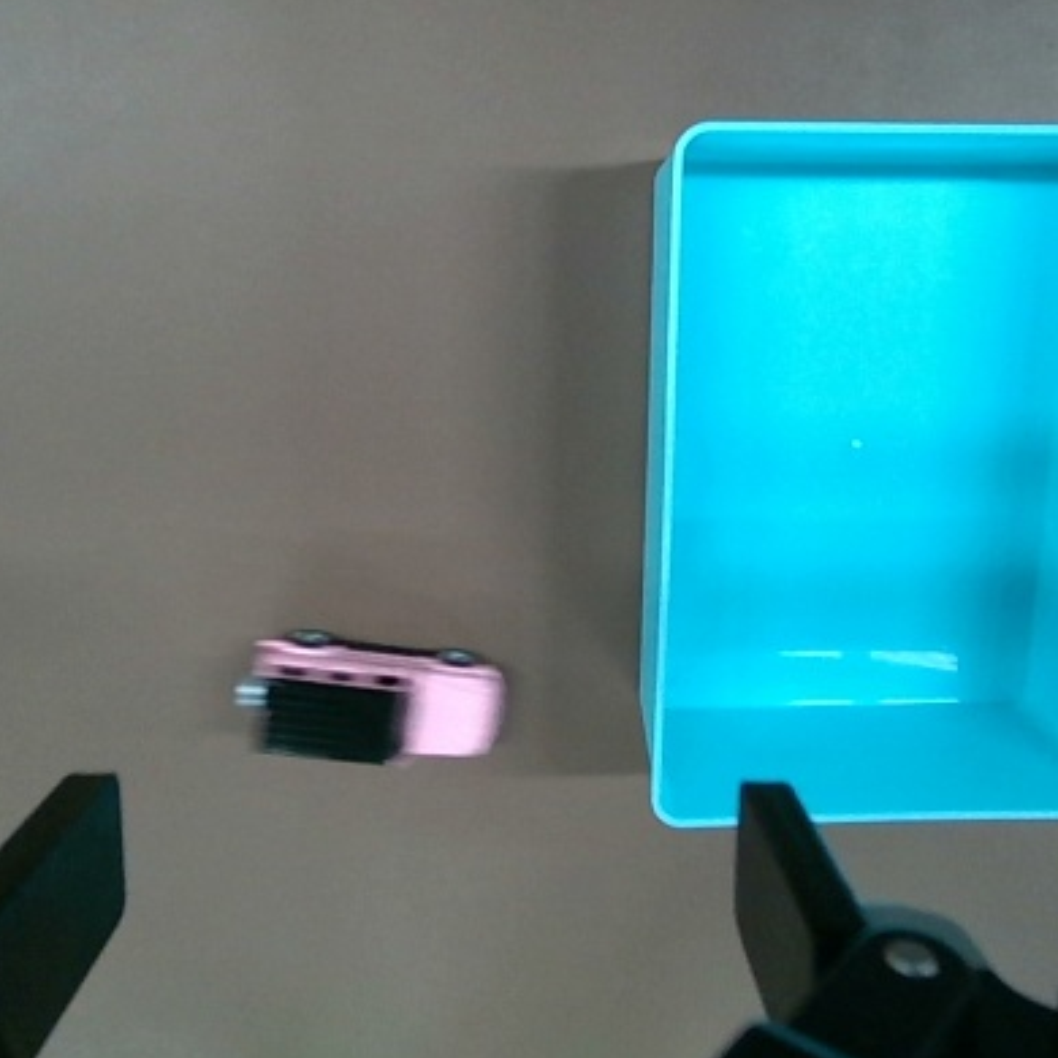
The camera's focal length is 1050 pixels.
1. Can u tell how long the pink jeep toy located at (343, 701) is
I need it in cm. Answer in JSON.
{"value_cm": 14.2}
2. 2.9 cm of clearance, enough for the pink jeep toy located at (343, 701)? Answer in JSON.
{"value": false}
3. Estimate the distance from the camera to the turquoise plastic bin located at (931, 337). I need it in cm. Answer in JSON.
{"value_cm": 54.9}
